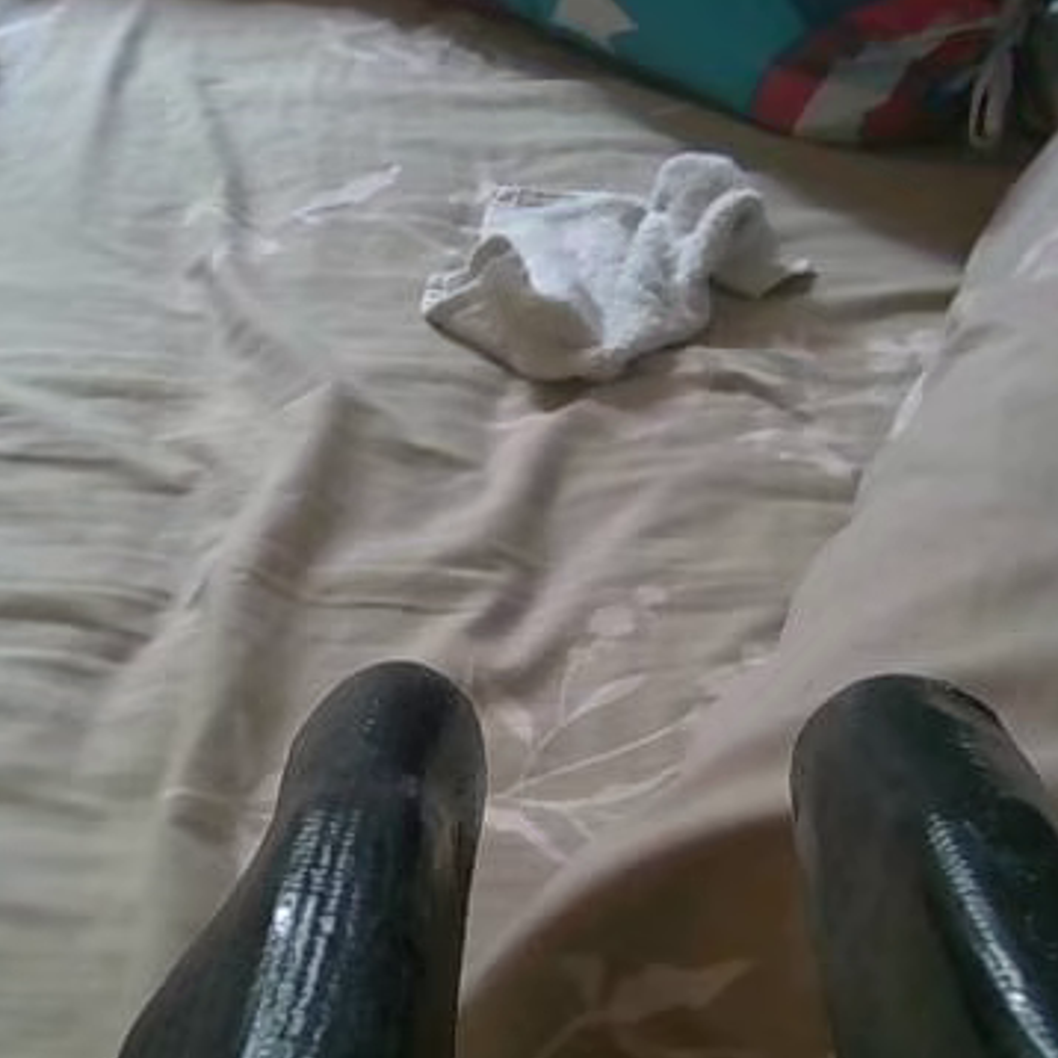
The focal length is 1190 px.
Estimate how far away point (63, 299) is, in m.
0.488
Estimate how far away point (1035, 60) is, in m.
0.571
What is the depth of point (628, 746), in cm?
33.8
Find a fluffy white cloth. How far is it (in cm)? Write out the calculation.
Pixel: (604, 264)
Edges: (451, 336), (750, 187)
Apparent size = √((750 − 451)² + (336 − 187)²) = 334 px
Physical size ≈ 14.2 cm
Depth = focal length × physical size / apparent size = 1190 × 14.2 / 334 = 50.6 cm
